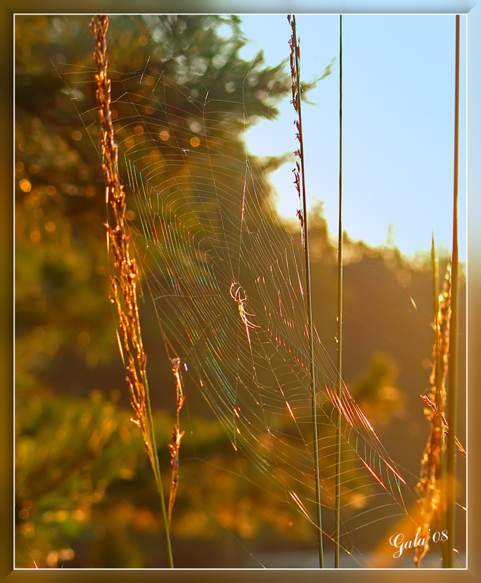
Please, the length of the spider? Approximately 1.3 in.
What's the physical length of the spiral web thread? Approximately 10.9 in.
